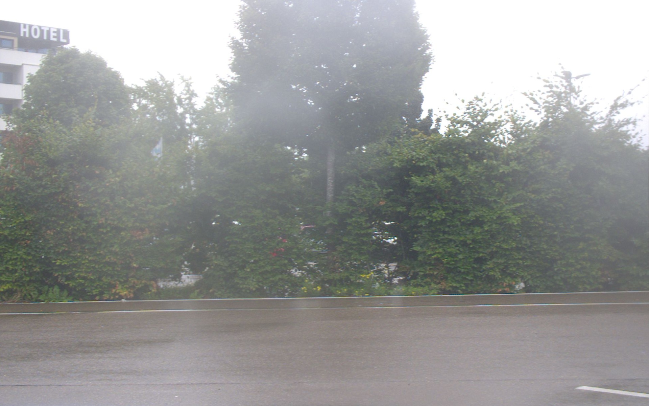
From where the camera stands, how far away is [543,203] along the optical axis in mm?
17311

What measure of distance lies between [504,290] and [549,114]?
287 centimetres

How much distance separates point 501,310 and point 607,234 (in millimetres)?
3229

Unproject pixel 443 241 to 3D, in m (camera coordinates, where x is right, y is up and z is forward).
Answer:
(1.82, -0.63, 17.43)

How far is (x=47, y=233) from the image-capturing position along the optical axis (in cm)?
1746

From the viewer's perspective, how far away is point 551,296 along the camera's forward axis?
17.2m

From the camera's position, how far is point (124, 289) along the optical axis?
17.4 meters

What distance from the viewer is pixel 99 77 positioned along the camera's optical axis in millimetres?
61520

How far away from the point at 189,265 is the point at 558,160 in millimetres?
5997

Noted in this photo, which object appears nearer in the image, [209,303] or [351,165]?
[209,303]

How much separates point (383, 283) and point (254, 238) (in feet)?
6.77

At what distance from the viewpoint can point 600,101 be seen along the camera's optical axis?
18.1 metres

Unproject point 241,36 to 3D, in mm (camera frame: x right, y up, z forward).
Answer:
(-1240, 2471, 17767)

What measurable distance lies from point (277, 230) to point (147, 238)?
76.9 inches

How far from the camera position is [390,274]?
1799cm

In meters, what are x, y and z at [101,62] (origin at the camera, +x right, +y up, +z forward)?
(-11.81, 7.26, 62.05)

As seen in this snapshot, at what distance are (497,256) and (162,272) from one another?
16.6 ft

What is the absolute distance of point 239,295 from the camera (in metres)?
17.5

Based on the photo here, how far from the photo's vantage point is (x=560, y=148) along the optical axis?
59.8 feet
